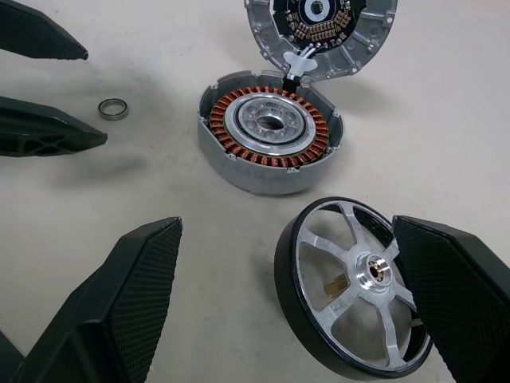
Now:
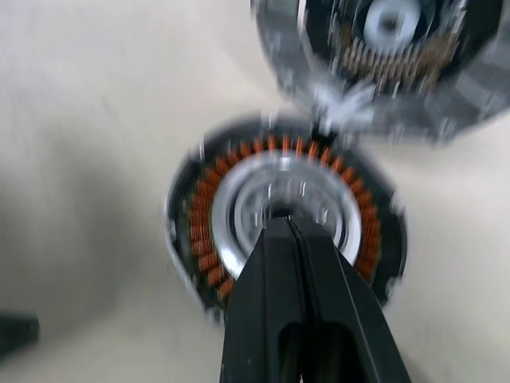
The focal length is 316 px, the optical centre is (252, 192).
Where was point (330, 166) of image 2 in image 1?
[295, 101]
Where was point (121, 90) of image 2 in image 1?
[160, 71]
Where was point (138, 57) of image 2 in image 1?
[169, 55]
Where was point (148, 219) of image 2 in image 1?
[182, 133]
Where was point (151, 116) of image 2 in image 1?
[180, 84]
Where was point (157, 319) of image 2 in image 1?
[191, 180]
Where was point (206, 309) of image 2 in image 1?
[227, 148]
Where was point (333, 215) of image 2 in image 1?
[298, 119]
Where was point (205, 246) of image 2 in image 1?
[222, 129]
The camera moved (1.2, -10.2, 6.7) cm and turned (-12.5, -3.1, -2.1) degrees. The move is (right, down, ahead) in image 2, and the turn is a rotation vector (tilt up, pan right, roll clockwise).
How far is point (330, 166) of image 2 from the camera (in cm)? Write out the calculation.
Match in image 1: (295, 101)
Lens distortion: small
Without the rotation = (295, 101) rotated by (12.5, 3.1, 2.1) degrees = (323, 21)
Disparity in y = 21 - 166 = -145 px
Pixels from centre = 21 - 192 = -171 px
Depth = (focal length * move down - pixels from centre * move ahead) / disparity = (316 * (-10.2) - (-171) * 6.7) / (-145) = (-3223.2 - (-1145.7)) / (-145) = -2077.5 / (-145) = 14.3 cm
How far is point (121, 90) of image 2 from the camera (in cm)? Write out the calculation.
Match in image 1: (160, 71)
Lens distortion: small
Without the rotation = (160, 71) rotated by (12.5, 3.1, 2.1) degrees = (175, -18)
Disparity in y = -18 - 90 = -108 px
Pixels from centre = -18 - 192 = -210 px
Depth = (focal length * move down - pixels from centre * move ahead) / disparity = (316 * (-10.2) - (-210) * 6.7) / (-108) = (-3223.2 - (-1407)) / (-108) = -1816.2 / (-108) = 16.8 cm
